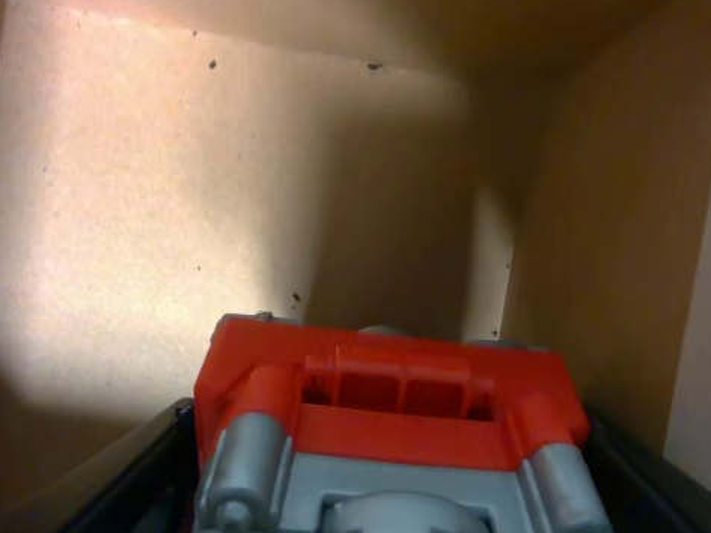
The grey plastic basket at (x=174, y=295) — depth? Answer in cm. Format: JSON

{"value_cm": null}

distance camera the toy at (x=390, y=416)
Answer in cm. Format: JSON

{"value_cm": 7.6}

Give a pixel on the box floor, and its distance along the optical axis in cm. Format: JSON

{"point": [204, 220], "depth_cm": 16.6}

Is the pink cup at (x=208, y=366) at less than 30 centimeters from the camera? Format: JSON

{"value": null}

